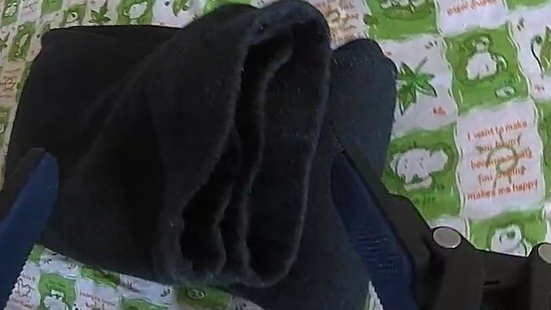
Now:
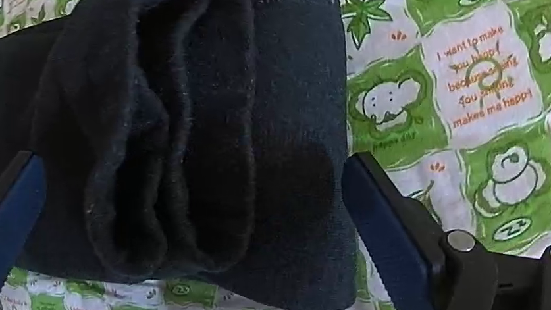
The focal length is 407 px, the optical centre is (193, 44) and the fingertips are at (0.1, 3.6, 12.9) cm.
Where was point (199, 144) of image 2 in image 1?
[263, 177]
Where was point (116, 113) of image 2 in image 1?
[208, 146]
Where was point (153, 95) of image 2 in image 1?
[235, 131]
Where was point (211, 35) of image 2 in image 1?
[290, 86]
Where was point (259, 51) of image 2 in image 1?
[328, 109]
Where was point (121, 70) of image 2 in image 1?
[220, 110]
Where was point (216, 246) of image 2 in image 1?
[263, 267]
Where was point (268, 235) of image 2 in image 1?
[304, 262]
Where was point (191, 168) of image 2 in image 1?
[254, 198]
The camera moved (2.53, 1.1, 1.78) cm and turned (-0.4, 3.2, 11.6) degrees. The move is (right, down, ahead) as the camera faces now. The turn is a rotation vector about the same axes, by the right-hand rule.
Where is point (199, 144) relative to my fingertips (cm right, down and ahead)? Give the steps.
In image 1: (263, 177)
Lens distortion: too large to triangulate
Depth by eye ≈ 12.6 cm
Right of the camera = (x − centre x) × depth / focal length = (199 − 193) × 12.6 / 407 = 0.2 cm
Down from the camera = (y − centre y) × depth / focal length = (144 − 44) × 12.6 / 407 = 3.1 cm
Offset = (right, down, depth) − fingertips = (0.2, 3.1, 12.6) − (0.1, 3.6, 12.9) = (0.1, -0.5, -0.3) cm
If I closed now, would that point be between the fingertips? yes
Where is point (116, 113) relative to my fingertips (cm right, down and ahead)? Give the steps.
In image 1: (208, 146)
Lens distortion: small
Corrected for the turn = (208, 146) rotated by (0.4, -3.2, -11.6) degrees = (205, 140)
Disparity in x = 205 − 116 = 89 px
Pixels from centre = 205 − 193 = 12 px
Depth = (focal length × move right − pixels from centre × move ahead) / disparity = (407 × 2.53 − 12 × 1.78) / 89 = (1029.71 − 21.36) / 89 = 1008.35 / 89 = 11.3 cm
Right of the camera = (x − centre x) × depth / focal length = (116 − 193) × 11.3 / 407 = -2.1 cm
Down from the camera = (y − centre y) × depth / focal length = (113 − 44) × 11.3 / 407 = 1.9 cm
Offset = (right, down, depth) − fingertips = (-2.1, 1.9, 11.3) − (0.1, 3.6, 12.9) = (-2.2, -1.7, -1.6) cm
If I closed now, would that point be between the fingertips? no
